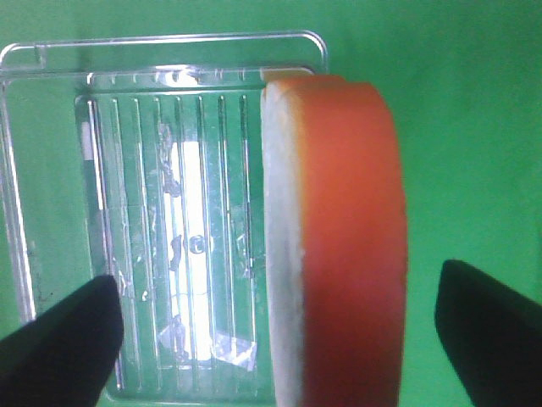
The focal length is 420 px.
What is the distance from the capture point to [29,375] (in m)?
0.078

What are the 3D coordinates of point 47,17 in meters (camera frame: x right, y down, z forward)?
(-0.113, -0.087, 0.217)

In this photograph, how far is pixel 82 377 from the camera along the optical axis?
9.8 centimetres

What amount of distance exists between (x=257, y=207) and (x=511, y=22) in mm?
159

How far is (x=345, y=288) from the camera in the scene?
0.246 ft

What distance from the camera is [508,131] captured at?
0.723 ft

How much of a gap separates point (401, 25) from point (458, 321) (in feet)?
0.519

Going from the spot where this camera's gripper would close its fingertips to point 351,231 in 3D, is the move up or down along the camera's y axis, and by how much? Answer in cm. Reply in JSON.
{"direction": "up", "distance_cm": 2.4}

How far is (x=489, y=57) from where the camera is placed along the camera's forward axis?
215mm

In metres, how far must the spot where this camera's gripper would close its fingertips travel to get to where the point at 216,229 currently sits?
0.117

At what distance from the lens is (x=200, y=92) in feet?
0.748

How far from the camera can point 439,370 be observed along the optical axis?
0.803 feet

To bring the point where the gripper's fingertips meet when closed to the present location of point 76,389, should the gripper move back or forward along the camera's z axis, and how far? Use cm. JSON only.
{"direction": "back", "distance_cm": 2.5}

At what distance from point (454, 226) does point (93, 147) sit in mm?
198

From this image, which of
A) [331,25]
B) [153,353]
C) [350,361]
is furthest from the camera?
[153,353]

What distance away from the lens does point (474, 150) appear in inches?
8.78

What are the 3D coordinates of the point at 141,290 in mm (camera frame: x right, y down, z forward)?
(-72, 57, 237)

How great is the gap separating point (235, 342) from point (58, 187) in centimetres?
13.0

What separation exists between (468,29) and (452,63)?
17 millimetres

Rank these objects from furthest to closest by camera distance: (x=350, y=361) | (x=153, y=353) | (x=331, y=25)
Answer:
(x=153, y=353) → (x=331, y=25) → (x=350, y=361)

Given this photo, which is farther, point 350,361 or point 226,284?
point 226,284

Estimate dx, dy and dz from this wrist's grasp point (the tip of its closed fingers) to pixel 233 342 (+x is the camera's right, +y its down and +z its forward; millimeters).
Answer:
(-21, 55, 118)

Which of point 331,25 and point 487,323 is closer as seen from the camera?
point 487,323

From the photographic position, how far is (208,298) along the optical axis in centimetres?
23.7

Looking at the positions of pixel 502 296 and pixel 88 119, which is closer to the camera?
pixel 502 296

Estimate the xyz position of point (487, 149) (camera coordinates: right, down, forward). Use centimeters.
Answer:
(11.3, -2.0, 22.3)
